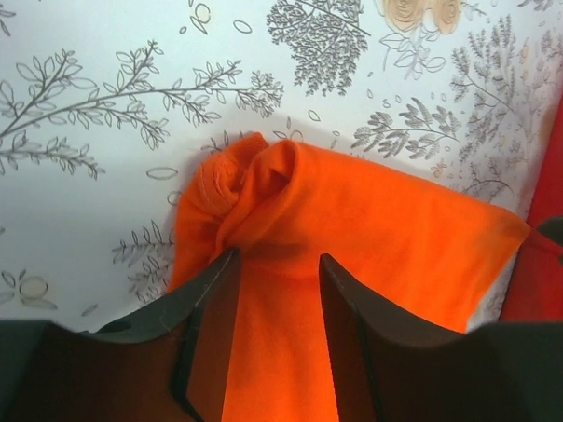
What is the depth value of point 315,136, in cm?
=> Approx. 18 cm.
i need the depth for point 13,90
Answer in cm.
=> Approx. 10 cm.
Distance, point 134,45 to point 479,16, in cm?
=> Approx. 22 cm.
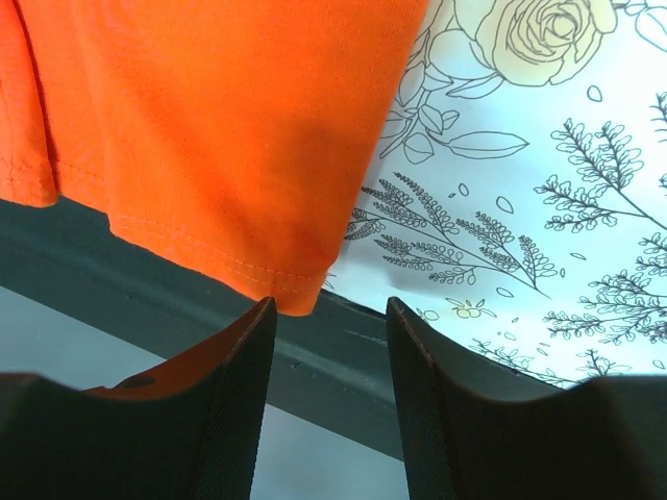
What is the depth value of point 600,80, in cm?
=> Approx. 10 cm.
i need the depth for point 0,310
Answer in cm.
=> Approx. 30 cm.
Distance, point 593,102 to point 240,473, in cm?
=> Approx. 12 cm.
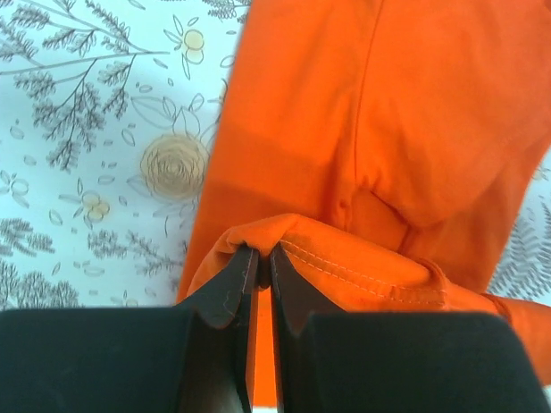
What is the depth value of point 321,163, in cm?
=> Approx. 21 cm.
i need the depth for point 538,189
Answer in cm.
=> Approx. 27 cm.
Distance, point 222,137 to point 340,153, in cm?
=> Approx. 7 cm.
